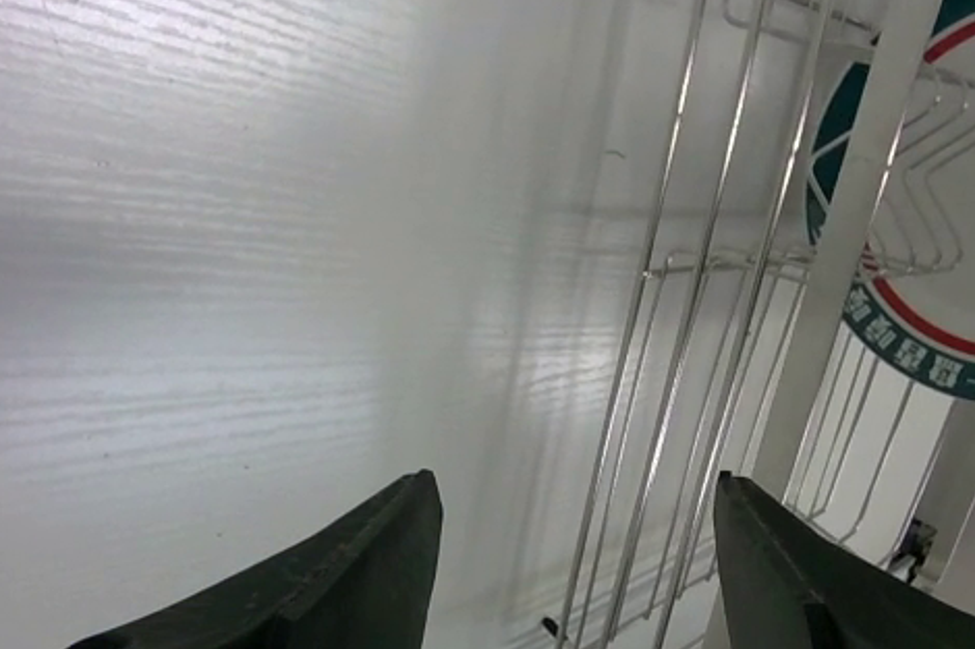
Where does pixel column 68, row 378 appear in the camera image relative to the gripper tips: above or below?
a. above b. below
a.
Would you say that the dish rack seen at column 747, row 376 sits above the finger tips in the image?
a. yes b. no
a.
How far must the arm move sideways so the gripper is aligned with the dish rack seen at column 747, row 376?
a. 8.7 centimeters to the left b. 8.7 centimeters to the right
b.
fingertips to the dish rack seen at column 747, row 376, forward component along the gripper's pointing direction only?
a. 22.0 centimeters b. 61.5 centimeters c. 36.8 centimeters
a.
